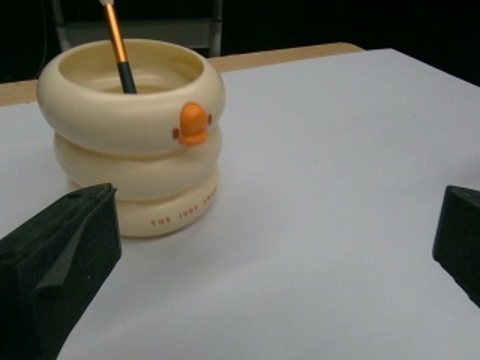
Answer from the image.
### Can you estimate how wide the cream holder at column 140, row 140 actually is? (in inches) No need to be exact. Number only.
4

